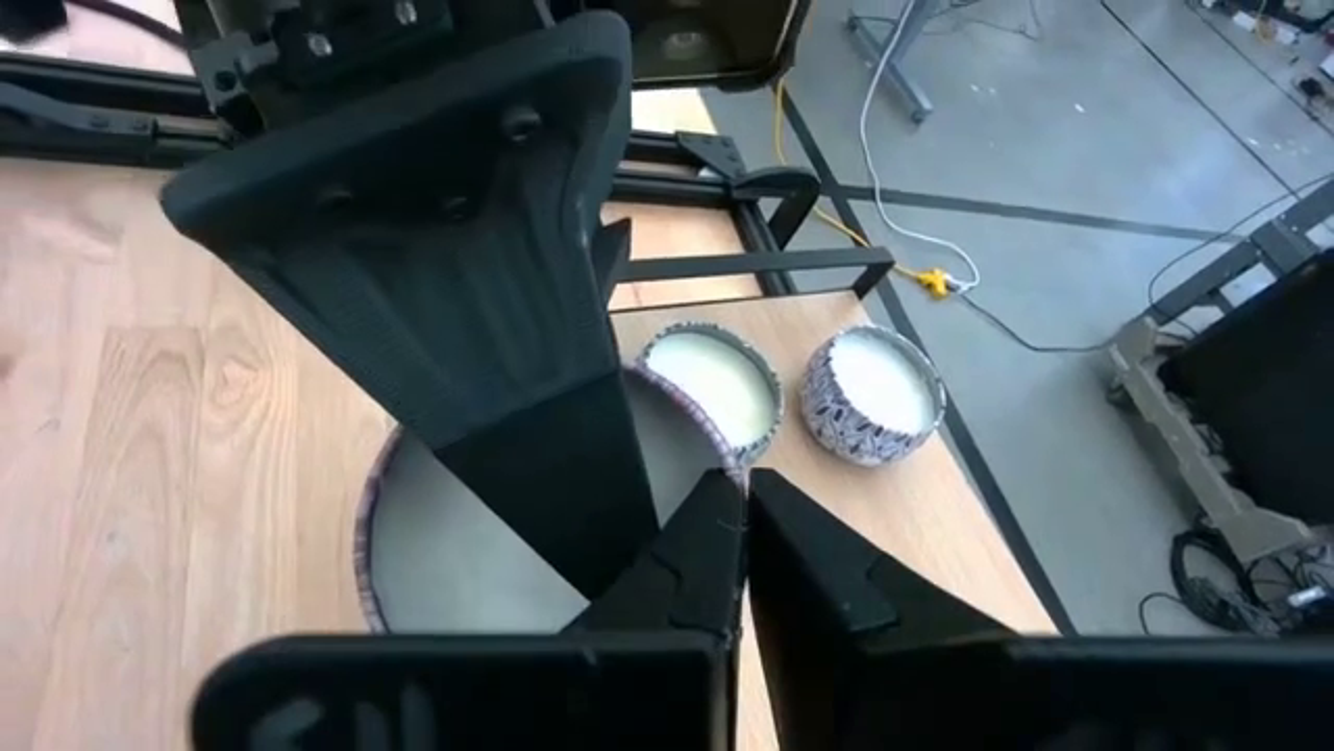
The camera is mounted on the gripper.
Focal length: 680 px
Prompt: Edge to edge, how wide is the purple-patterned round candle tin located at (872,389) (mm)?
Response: I'd put it at 59 millimeters.

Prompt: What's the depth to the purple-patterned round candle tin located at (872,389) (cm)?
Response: Around 29 centimeters.

